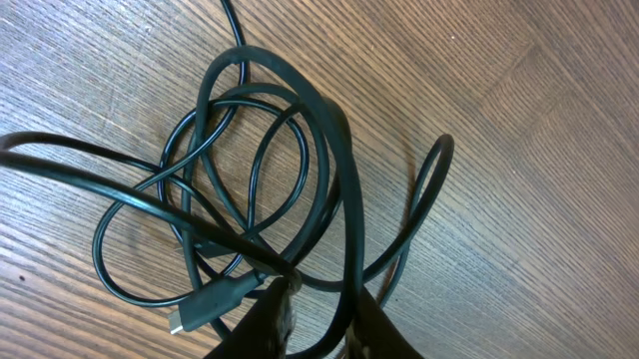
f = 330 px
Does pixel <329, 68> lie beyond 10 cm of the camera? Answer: yes
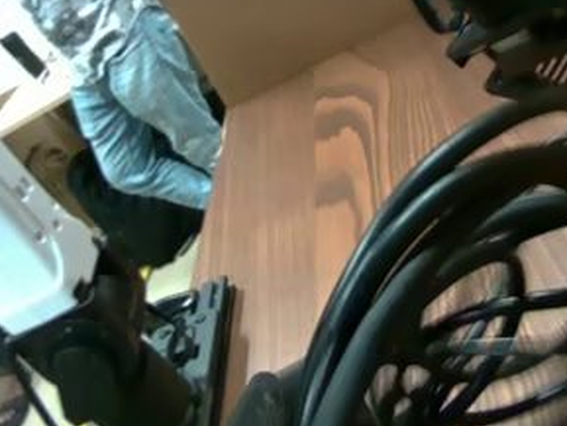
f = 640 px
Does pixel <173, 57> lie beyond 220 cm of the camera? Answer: no
